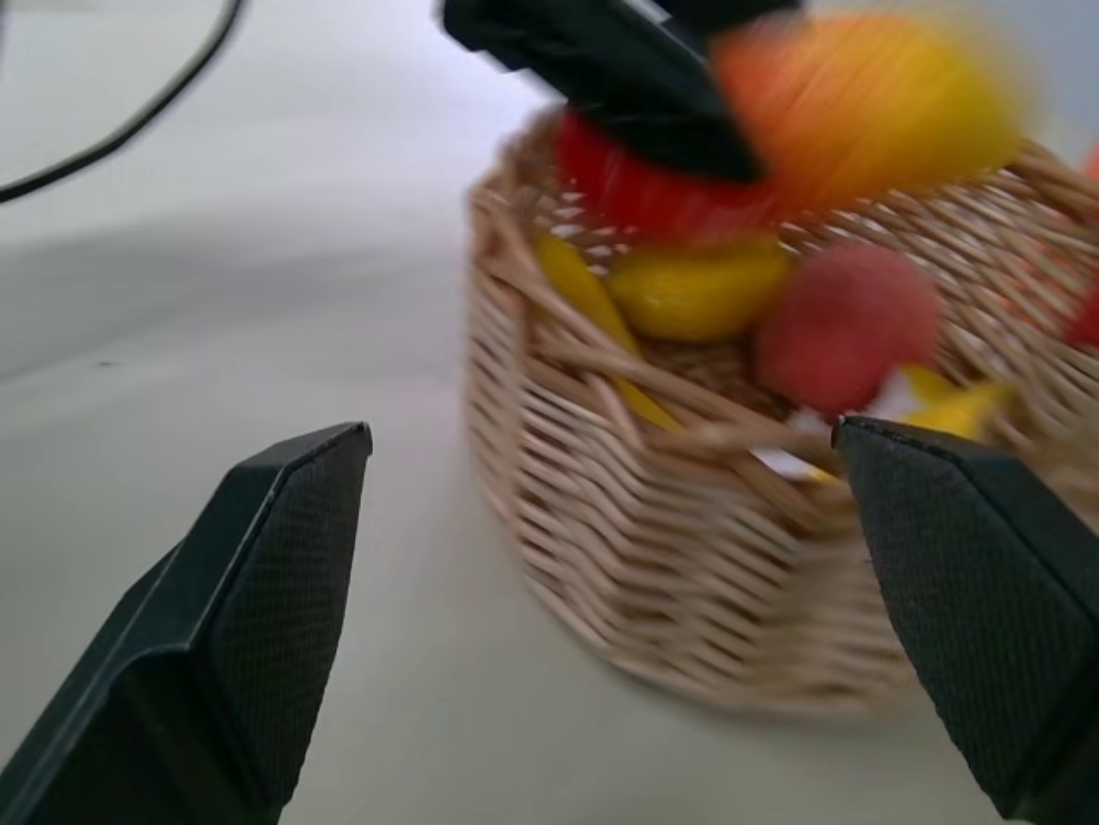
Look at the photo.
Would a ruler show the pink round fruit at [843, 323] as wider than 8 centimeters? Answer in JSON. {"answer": false}
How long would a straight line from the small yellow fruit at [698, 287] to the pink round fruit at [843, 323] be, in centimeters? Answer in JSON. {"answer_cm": 5}
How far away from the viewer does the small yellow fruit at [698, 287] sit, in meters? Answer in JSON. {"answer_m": 0.25}
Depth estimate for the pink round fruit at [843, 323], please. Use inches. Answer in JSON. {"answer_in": 9}
